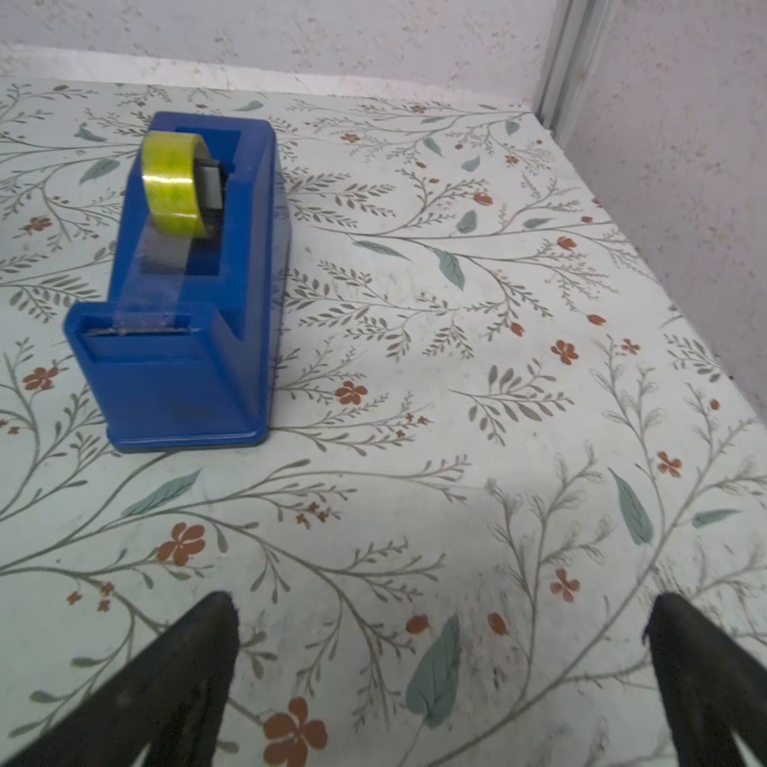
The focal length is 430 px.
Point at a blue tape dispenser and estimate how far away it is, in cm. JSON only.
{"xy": [175, 347], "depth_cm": 14.8}
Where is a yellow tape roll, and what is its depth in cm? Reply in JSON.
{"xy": [170, 150], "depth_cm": 17.7}
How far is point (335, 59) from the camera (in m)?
0.429
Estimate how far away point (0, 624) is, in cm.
14.4
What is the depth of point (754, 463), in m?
0.232
